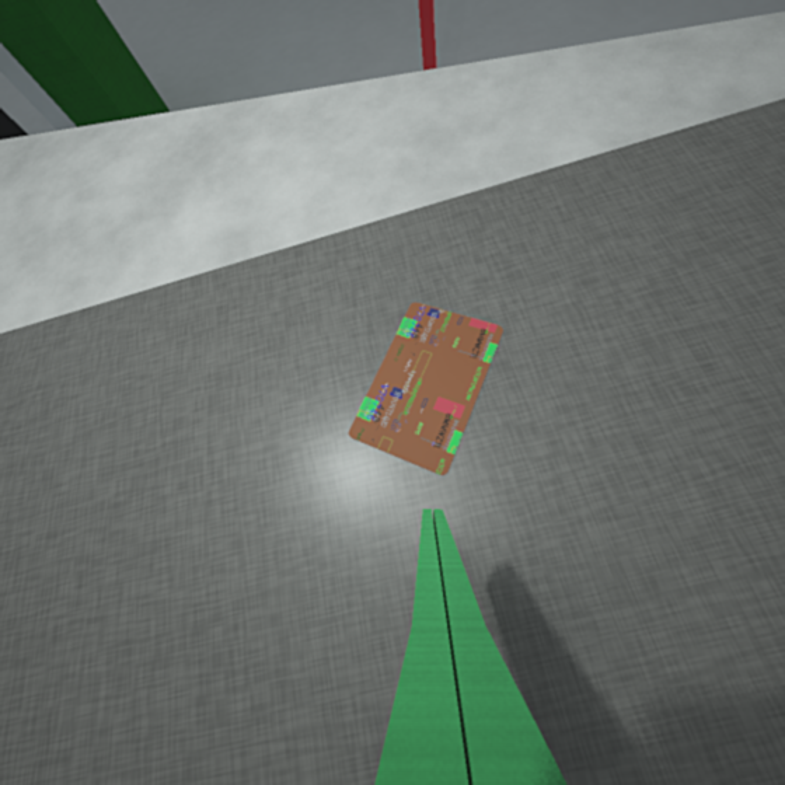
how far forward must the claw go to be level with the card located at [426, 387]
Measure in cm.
Around 9.3cm.
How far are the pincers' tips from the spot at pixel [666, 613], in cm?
Around 11.0cm.
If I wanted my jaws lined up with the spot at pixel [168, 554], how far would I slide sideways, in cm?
12.2cm to the left.
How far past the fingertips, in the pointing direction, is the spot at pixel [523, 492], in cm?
Around 5.2cm.
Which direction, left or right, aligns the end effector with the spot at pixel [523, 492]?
Right.
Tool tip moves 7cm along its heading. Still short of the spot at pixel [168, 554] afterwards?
No.
